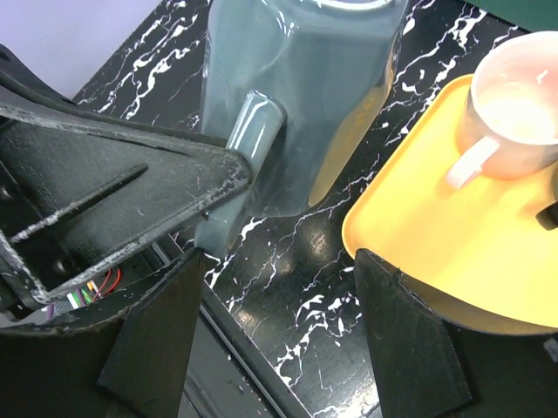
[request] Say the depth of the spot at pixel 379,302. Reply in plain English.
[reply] Roughly 0.111 meters from the viewpoint.
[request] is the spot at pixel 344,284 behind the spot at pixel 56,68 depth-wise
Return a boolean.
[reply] False
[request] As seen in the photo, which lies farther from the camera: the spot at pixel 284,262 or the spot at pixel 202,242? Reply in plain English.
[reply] The farther one is the spot at pixel 284,262.
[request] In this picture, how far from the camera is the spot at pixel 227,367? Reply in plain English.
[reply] 0.344 meters.
